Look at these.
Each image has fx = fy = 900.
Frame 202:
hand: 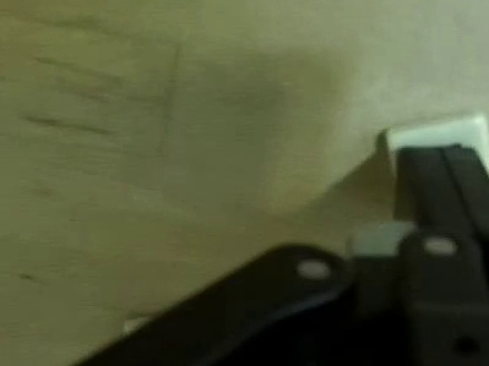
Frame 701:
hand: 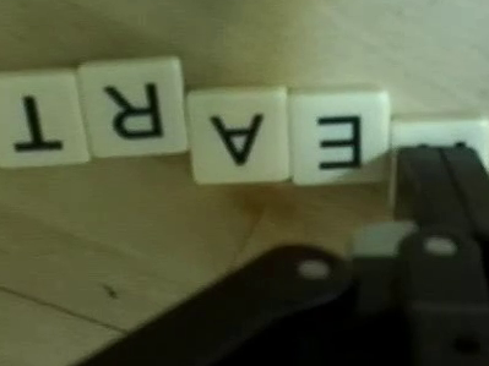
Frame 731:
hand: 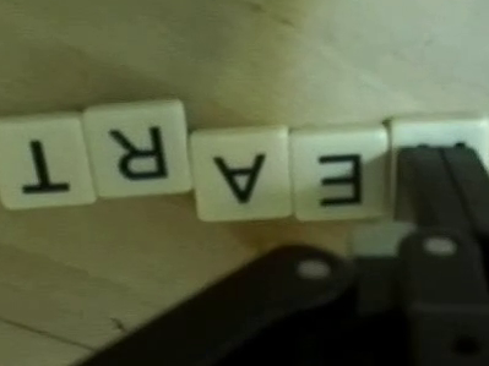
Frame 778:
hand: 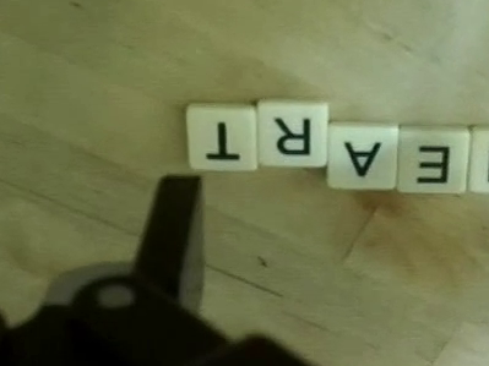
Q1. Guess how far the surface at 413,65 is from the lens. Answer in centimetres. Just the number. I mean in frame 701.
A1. 16.5

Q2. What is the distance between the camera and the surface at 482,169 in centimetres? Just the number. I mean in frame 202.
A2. 15.5

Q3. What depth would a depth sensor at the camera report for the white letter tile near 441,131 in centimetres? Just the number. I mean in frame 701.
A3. 16.9

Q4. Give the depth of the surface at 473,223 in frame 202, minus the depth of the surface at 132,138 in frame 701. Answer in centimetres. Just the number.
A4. -3.5

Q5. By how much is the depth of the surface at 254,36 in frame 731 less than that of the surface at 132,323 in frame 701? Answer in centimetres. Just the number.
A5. 3.4

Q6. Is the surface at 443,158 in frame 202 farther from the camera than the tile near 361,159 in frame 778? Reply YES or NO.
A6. NO

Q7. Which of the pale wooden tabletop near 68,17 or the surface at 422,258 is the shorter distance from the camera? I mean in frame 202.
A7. surface at 422,258

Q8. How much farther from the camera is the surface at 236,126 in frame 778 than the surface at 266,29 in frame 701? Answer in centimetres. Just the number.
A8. 7.7

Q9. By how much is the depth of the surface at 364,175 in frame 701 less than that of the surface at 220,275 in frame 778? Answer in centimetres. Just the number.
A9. 9.5

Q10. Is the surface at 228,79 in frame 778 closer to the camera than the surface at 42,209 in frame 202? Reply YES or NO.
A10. NO

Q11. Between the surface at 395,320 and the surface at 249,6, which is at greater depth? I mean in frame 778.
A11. surface at 395,320

